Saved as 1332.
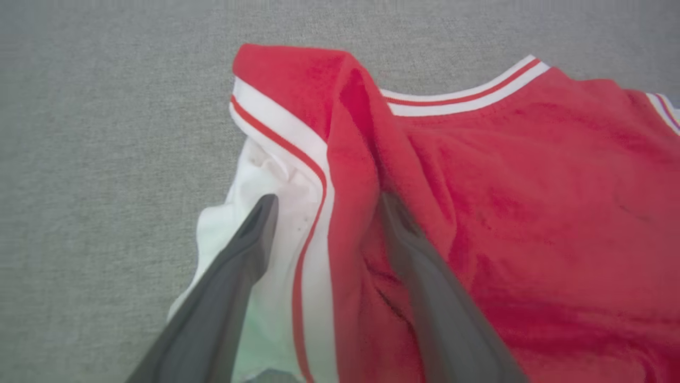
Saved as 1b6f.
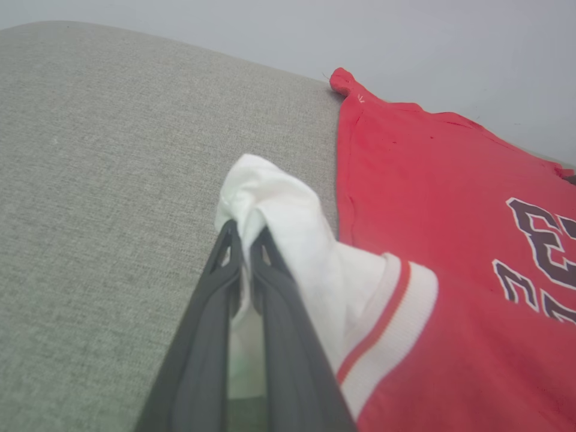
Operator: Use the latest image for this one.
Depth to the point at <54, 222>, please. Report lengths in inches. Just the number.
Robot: 5.1
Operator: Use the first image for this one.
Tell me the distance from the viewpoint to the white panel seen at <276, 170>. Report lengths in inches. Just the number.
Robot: 4.6
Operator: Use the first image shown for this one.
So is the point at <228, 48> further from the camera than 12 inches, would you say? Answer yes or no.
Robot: No
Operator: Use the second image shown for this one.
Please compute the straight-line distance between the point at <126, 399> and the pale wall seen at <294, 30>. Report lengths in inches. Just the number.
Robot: 20.9
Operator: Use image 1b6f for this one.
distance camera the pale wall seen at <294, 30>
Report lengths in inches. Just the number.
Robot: 18.6
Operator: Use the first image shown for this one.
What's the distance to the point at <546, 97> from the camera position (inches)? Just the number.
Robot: 5.9
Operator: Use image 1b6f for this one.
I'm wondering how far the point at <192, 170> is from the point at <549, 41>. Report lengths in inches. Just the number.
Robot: 23.4
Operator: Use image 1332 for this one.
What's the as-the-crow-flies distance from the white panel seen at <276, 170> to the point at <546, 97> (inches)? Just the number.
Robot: 6.4
